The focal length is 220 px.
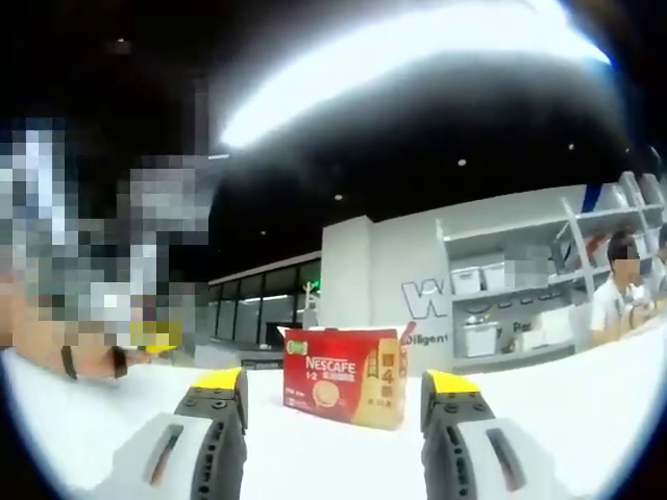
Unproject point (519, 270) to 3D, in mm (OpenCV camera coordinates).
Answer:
(2055, 3, 1823)

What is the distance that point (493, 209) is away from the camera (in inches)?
84.54

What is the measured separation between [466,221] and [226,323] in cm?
501.9

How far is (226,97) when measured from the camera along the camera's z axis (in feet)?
4.159

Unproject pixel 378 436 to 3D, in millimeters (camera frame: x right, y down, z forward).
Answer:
(65, 246, 252)

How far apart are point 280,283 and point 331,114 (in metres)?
3.307

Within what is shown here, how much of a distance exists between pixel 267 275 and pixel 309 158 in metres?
2.997

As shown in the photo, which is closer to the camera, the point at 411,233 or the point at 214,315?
the point at 411,233

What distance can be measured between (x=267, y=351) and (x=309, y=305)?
2.412 feet

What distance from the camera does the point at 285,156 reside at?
2.031m

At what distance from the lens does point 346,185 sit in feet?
8.033

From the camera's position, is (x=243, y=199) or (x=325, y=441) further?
(x=243, y=199)

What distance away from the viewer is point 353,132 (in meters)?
1.752

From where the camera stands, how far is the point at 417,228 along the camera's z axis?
2685 millimetres

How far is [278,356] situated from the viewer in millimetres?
2321

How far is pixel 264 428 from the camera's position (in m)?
0.261

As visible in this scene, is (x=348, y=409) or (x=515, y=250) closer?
(x=348, y=409)
